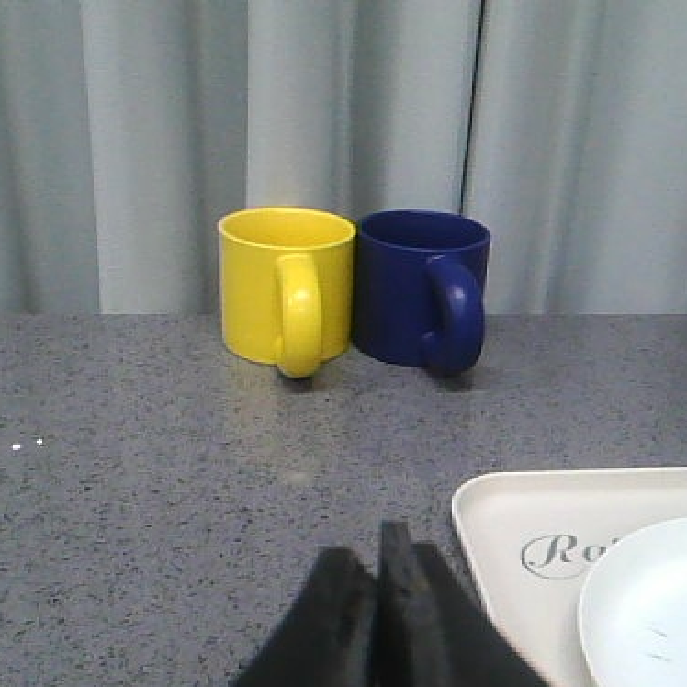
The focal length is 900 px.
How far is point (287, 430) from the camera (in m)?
0.51
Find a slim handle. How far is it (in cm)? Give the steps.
Location: (452, 348)
Edges: (453, 259), (453, 373)
Size in pixels = 373 - 259 = 114 px
Physical size ≈ 7.0 cm
Distance from the camera = focal length · physical size / size in pixels = 900 · 7.0 / 114 = 55.3 cm
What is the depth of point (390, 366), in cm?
59.1
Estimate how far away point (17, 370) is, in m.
0.56
